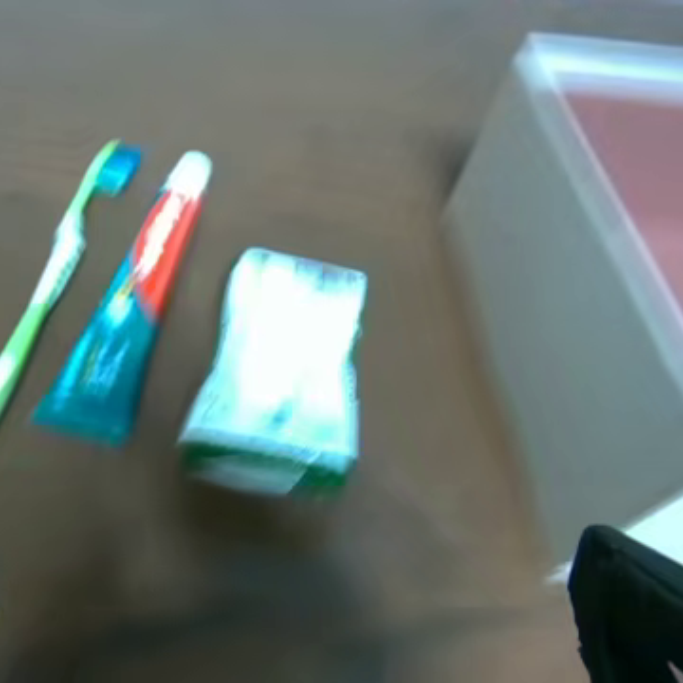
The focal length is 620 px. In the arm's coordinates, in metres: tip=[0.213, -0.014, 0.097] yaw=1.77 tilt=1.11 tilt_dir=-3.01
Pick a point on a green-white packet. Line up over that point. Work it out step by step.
Green-white packet: pixel (268, 443)
Going straight down, the gripper lands at: (215, 677)
Offset right in the image ≈ 0.012 m
Offset up in the image ≈ 0.064 m
Image right, in the arm's axes = (cos(yaw), sin(yaw)) = (cos(1.77), sin(1.77)) = (-0.198, 0.980)
Image up, in the arm's axes = (-sin(yaw), cos(yaw)) = (-0.980, -0.198)
Move = offset right * image right + offset up * image up = 0.012 * (-0.198, 0.980) + 0.064 * (-0.980, -0.198) = (-0.065, -0.001) m
Target = tip + move = (0.213, -0.014) + (-0.065, -0.001) = (0.148, -0.015) m
Length of the move = sqrt((-0.065)^2 + (-0.001)^2) = 0.065 m
Already lined up (within 0.02 m)? 0.065 >= 0.02, so no
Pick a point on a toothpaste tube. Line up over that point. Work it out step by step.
Toothpaste tube: pixel (92, 401)
Going straight down, the gripper lands at: (215, 677)
Offset right in the image ≈ -0.050 m
Offset up in the image ≈ 0.087 m
Image right, in the arm's axes = (cos(yaw), sin(yaw)) = (cos(1.77), sin(1.77)) = (-0.198, 0.980)
Image up, in the arm's axes = (-sin(yaw), cos(yaw)) = (-0.980, -0.198)
Move = offset right * image right + offset up * image up = -0.050 * (-0.198, 0.980) + 0.087 * (-0.980, -0.198) = (-0.075, -0.066) m
Target = tip + move = (0.213, -0.014) + (-0.075, -0.066) = (0.138, -0.080) m
Length of the move = sqrt((-0.075)^2 + (-0.066)^2) = 0.100 m
Already lined up (within 0.02 m)? 0.100 >= 0.02, so no
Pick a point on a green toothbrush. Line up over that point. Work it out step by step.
Green toothbrush: pixel (116, 162)
Going straight down, the gripper lands at: (215, 677)
Offset right in the image ≈ -0.062 m
Offset up in the image ≈ 0.225 m
Image right, in the arm's axes = (cos(yaw), sin(yaw)) = (cos(1.77), sin(1.77)) = (-0.198, 0.980)
Image up, in the arm's axes = (-sin(yaw), cos(yaw)) = (-0.980, -0.198)
Move = offset right * image right + offset up * image up = -0.062 * (-0.198, 0.980) + 0.225 * (-0.980, -0.198) = (-0.208, -0.105) m
Target = tip + move = (0.213, -0.014) + (-0.208, -0.105) = (0.005, -0.119) m
Length of the move = sqrt((-0.208)^2 + (-0.105)^2) = 0.233 m
Already lined up (within 0.02 m)? 0.233 >= 0.02, so no
